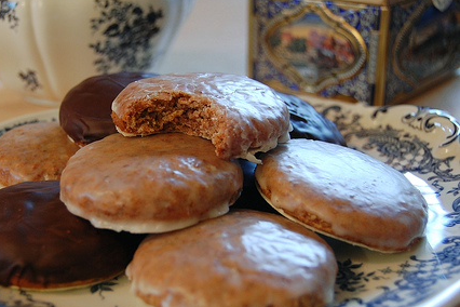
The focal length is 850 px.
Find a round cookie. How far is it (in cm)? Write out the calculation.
Location: (237, 272)
Endpoints: (126, 270), (336, 270)
Size in pixels = 336 − 126 = 210 px
True size ≈ 7.0 cm
Distance = focal length × true size ÷ size in pixels = 850 × 7.0 ÷ 210 = 28.3 cm
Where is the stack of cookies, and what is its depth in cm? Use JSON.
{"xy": [190, 200], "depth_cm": 30.5}
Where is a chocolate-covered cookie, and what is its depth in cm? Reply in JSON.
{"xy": [40, 241], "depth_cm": 30.7}
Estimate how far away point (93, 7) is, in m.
0.46
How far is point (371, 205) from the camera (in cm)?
31.3
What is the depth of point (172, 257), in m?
0.29
